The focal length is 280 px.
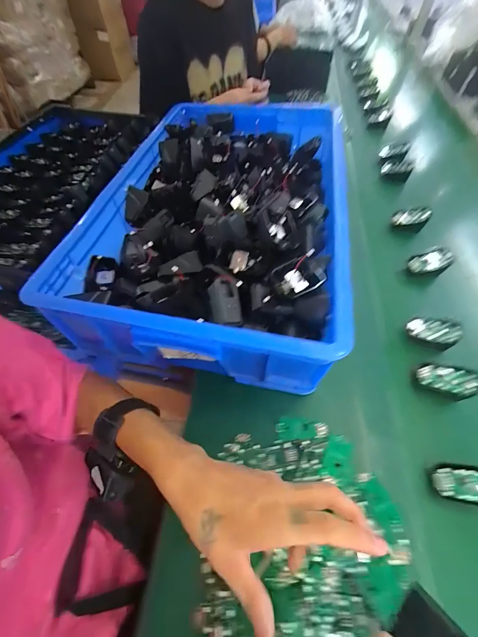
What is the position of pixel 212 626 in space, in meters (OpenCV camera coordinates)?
(-0.026, 0.304, 0.279)

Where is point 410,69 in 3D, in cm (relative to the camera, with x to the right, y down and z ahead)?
(83.5, -121.3, 137.2)

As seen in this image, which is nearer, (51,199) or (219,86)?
(51,199)

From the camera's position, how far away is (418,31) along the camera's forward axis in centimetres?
156.3

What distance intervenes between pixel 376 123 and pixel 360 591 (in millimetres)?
1213

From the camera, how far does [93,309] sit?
32.7 centimetres

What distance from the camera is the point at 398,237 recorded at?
629 mm

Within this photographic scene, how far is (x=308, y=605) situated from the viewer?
0.273 m

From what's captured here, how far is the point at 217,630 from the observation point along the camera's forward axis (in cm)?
27.5

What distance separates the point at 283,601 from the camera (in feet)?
0.902

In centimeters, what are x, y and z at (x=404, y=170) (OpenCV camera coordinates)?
(42.6, -38.1, 72.5)

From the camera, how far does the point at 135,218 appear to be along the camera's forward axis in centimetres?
52.2

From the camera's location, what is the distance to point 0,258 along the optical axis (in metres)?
0.558

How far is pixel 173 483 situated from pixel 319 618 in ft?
0.643

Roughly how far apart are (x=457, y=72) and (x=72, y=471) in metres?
1.730

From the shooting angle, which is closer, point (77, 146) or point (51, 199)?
point (51, 199)

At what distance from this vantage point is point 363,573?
29.4 cm

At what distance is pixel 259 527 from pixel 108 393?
0.243 metres

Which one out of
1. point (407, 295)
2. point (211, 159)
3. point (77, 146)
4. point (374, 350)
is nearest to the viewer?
point (374, 350)

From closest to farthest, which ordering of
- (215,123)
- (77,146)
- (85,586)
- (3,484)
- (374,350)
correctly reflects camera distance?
(3,484), (85,586), (374,350), (215,123), (77,146)

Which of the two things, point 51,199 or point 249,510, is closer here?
point 249,510

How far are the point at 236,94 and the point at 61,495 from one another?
1.074 metres

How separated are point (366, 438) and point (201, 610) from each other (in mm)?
319
